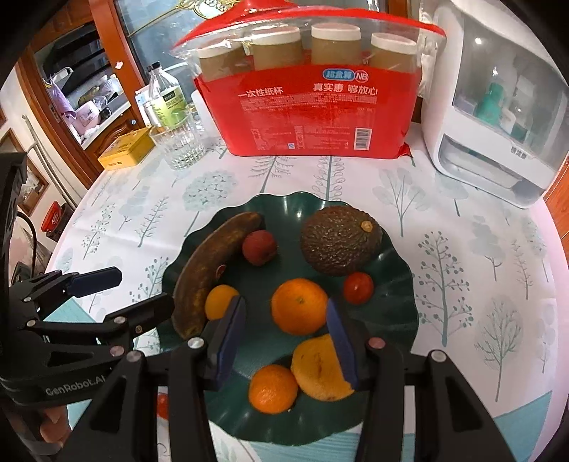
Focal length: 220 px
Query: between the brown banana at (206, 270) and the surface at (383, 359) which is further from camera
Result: the brown banana at (206, 270)
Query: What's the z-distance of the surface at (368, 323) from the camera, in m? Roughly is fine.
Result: ~0.17 m
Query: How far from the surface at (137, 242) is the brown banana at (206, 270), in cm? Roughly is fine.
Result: ~17 cm
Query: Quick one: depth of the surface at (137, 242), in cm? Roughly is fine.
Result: ~27 cm
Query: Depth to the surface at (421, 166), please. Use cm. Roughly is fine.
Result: ~27 cm
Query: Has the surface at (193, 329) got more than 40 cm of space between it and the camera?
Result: no
